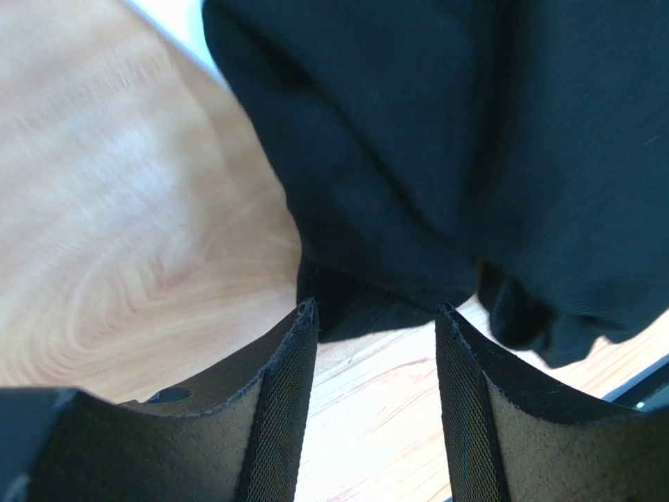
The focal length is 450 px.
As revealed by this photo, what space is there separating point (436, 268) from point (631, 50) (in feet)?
0.24

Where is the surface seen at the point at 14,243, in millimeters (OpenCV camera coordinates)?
(-94, -2, 142)

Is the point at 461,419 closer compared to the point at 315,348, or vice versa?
the point at 461,419

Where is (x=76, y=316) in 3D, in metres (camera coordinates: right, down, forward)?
(-0.083, 0.021, 0.153)

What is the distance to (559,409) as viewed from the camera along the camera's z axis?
6.1cm

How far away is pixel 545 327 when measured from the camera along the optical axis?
148 mm

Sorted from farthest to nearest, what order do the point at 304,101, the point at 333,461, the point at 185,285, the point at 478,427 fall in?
the point at 333,461
the point at 185,285
the point at 304,101
the point at 478,427

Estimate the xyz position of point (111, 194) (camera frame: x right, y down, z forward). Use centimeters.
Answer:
(-6.7, -1.7, 14.3)

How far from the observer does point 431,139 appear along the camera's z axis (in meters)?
0.11

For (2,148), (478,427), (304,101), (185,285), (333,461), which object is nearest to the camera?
(478,427)

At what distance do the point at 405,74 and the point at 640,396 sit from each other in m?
0.23

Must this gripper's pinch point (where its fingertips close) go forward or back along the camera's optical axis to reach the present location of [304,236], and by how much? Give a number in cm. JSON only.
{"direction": "back", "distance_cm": 2.1}

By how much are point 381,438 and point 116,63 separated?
0.568 feet

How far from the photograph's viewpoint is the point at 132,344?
0.526 feet

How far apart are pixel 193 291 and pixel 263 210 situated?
3.7cm

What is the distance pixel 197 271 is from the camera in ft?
0.51

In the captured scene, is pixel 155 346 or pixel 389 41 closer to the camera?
pixel 389 41

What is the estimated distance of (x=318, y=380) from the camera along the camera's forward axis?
18.2 centimetres

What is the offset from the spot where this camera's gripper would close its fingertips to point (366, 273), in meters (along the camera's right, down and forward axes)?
(-0.005, -0.014, -0.022)

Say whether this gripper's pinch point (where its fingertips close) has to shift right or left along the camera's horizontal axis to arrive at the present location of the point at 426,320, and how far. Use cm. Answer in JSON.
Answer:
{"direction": "right", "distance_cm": 2.2}

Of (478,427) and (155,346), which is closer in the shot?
(478,427)

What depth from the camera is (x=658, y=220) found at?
0.12m

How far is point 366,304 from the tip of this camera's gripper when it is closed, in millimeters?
8

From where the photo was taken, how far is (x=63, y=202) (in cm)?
14.1

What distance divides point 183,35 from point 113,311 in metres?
0.09

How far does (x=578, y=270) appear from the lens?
0.12 m

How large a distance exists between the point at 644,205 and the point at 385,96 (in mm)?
76
